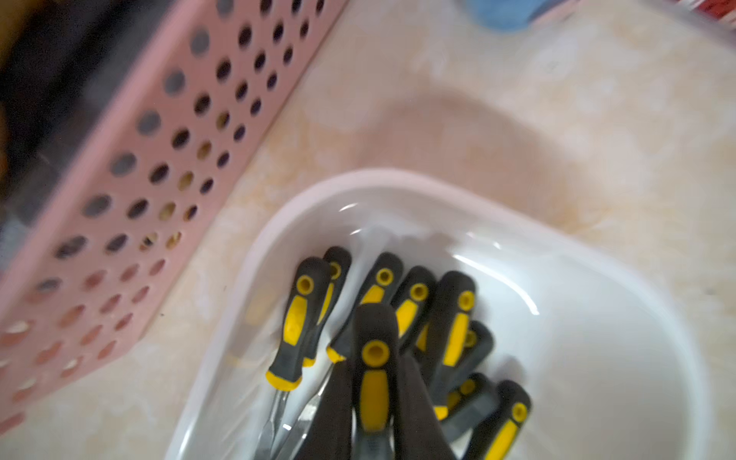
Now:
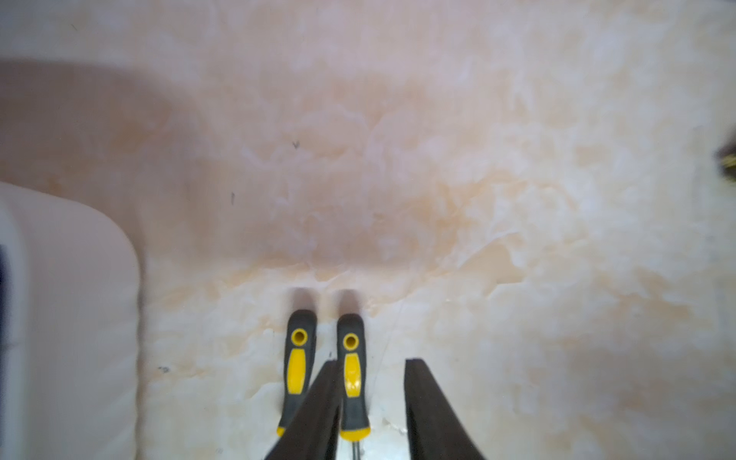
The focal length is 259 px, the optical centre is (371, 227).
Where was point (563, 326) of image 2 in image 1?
out of view
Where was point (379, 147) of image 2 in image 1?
out of view
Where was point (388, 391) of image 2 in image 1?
out of view
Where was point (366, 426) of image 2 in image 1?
out of view
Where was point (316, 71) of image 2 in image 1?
out of view
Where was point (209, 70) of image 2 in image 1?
[652, 186]
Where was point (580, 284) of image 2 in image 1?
out of view
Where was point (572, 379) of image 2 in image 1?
out of view
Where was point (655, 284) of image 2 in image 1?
out of view
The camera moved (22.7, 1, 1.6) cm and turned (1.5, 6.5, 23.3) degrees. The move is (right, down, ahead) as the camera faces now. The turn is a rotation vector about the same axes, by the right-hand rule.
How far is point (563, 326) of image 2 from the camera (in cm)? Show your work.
In image 1: out of view, so can't triangulate
Depth by eye ≈ 16.7 cm
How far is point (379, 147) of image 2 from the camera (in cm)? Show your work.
In image 1: out of view, so can't triangulate
Depth by eye ≈ 16.4 cm
